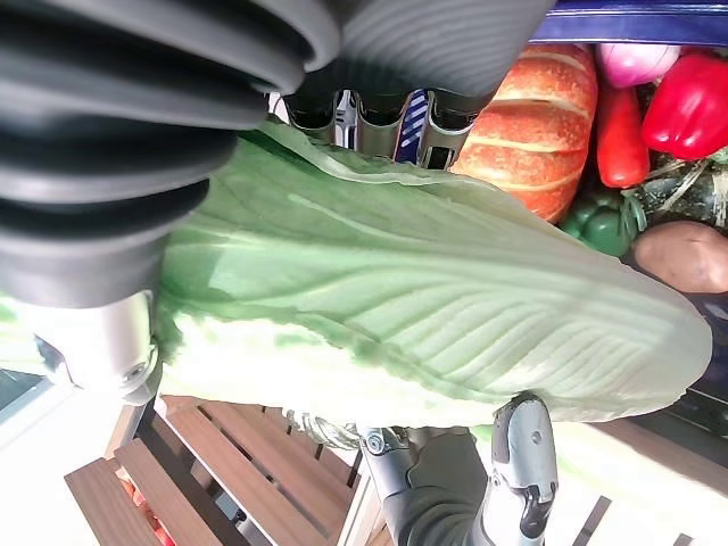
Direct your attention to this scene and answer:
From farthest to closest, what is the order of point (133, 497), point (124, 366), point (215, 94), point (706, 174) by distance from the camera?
point (133, 497)
point (706, 174)
point (124, 366)
point (215, 94)

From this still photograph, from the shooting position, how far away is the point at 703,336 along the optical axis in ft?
0.484

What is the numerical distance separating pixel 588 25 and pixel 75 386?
0.327 m

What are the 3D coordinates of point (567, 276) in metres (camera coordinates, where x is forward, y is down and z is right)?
(0.112, -0.004, 0.068)

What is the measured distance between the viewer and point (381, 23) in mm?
61

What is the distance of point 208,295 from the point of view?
0.275 feet

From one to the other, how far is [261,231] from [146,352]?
36 mm

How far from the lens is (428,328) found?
99 millimetres

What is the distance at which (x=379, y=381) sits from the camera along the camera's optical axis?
98mm

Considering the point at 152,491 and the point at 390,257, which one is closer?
the point at 390,257

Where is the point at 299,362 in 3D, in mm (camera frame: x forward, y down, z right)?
(93, 18, -12)

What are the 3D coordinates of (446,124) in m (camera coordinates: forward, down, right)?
(0.113, -0.052, 0.031)

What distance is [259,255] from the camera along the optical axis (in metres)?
0.083

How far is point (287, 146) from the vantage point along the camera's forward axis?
91mm

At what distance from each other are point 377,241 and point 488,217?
0.039 meters

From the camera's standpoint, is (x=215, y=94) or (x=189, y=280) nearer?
(x=215, y=94)

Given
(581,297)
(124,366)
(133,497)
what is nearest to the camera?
(124,366)

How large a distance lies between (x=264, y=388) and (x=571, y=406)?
11.2 centimetres

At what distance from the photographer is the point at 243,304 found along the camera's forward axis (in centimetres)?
8.6

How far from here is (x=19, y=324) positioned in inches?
3.26

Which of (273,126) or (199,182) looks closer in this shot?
(199,182)

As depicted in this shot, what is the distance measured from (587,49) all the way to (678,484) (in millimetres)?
388

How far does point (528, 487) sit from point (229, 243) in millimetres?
125
